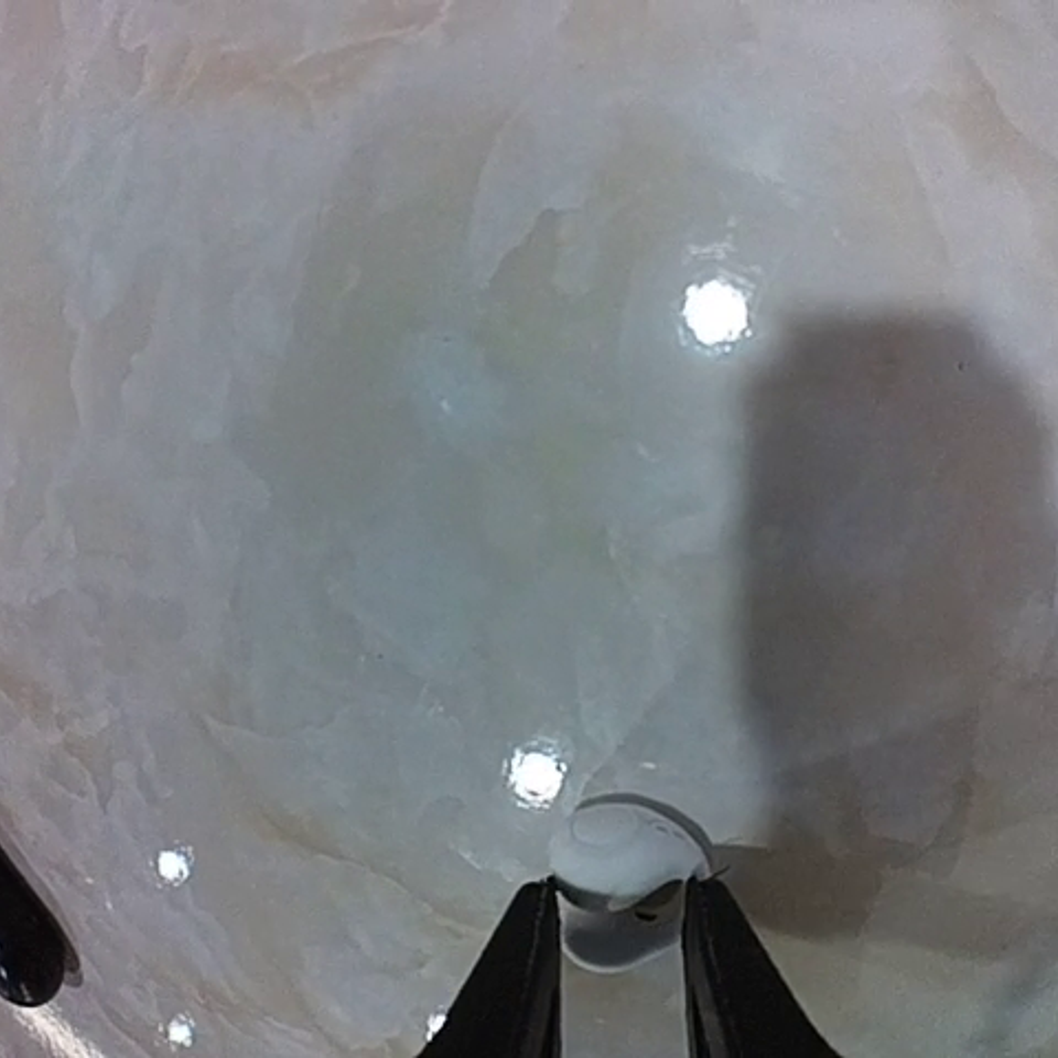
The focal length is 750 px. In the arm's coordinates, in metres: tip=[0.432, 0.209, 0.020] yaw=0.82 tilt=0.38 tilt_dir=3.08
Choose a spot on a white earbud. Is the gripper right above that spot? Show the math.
White earbud: pixel (627, 849)
Spot straight below the gripper: (628, 893)
Error right in the image: about 0.000 m
Error up in the image: about 0.006 m
Image right, in the arm's axes = (cos(yaw), sin(yaw)) = (cos(0.82), sin(0.82)) = (0.682, 0.731)
Image up, in the arm's axes = (-sin(yaw), cos(yaw)) = (-0.731, 0.682)
Move = error right * image right + error up * image up = 0.000 * (0.682, 0.731) + 0.006 * (-0.731, 0.682) = (-0.004, 0.004) m
New position = tip + move = (0.432, 0.209) + (-0.004, 0.004) = (0.428, 0.213) m
Length of the move = sqrt((-0.004)^2 + 0.004^2) = 0.006 m
Lined up (within 0.02 m)? 0.006 < 0.02, so yes
